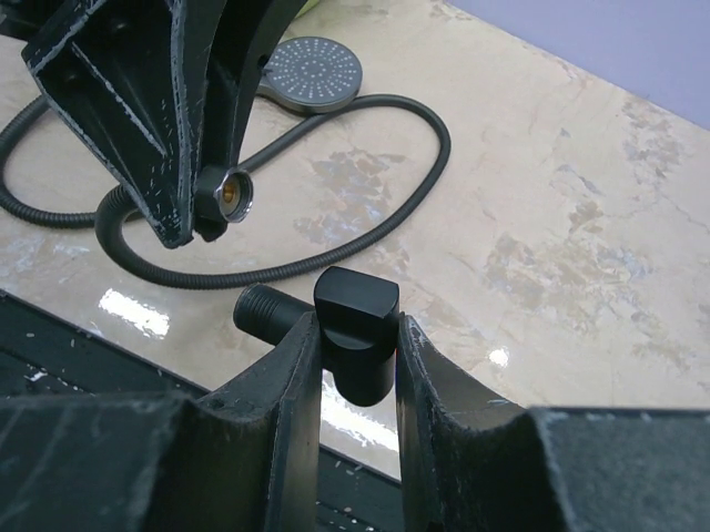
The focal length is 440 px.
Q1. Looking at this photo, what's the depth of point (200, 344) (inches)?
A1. 14.8 in

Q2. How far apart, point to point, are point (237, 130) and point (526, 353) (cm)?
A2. 36.9 cm

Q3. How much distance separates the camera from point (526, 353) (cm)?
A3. 44.5 cm

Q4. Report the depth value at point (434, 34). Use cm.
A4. 66.1 cm

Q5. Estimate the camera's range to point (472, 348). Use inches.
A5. 17.1 in

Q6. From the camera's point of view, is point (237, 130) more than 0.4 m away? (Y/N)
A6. N

